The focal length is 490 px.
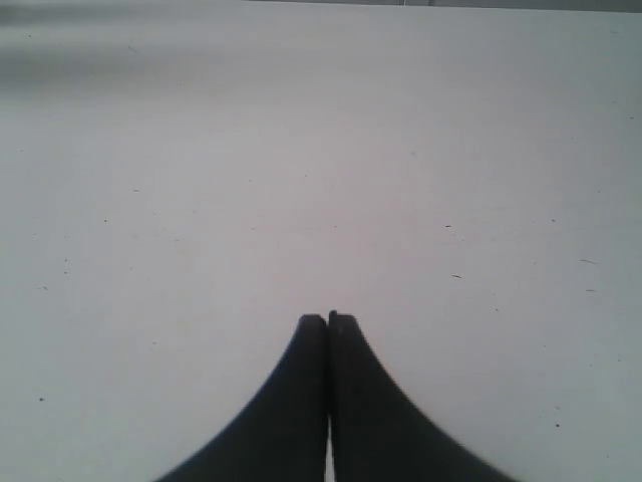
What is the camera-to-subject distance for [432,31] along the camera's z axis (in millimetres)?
551

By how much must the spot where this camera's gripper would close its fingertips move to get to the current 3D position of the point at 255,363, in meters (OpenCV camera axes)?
(-0.029, 0.029, 0.090)

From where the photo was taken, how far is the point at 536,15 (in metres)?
0.618

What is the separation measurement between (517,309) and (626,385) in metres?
0.053

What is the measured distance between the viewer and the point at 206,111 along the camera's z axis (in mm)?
376

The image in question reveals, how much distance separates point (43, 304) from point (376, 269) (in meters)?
0.159

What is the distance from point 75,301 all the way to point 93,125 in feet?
0.546

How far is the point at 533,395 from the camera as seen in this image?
0.208 metres

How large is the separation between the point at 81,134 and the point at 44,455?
8.87 inches

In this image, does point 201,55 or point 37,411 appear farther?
point 201,55

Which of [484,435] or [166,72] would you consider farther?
[166,72]

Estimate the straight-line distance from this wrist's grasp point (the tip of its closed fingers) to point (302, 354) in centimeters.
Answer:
2.7

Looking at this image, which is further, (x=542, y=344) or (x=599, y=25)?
(x=599, y=25)

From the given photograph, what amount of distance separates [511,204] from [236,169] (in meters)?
0.176

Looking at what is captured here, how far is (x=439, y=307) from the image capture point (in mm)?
240

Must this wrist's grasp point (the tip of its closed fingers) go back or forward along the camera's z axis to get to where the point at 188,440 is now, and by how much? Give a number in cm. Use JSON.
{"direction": "forward", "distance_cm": 6.5}

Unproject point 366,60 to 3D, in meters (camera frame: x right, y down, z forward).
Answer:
(0.045, -0.151, 0.474)

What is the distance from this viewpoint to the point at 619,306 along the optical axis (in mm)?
251

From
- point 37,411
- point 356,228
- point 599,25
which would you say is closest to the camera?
point 37,411

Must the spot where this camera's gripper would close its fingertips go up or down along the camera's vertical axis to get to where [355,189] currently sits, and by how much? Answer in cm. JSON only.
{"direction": "up", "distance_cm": 5.1}

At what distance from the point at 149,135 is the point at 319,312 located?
0.193 meters

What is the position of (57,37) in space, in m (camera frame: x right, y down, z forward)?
(-0.243, -0.168, 0.464)

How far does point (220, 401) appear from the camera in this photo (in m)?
0.197

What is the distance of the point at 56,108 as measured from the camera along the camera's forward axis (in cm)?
36.5

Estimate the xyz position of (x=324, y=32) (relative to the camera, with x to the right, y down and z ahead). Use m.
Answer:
(0.005, -0.196, 0.522)

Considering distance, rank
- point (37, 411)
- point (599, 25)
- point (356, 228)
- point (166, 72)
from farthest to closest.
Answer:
point (599, 25), point (166, 72), point (356, 228), point (37, 411)

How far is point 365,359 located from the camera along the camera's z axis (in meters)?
0.093
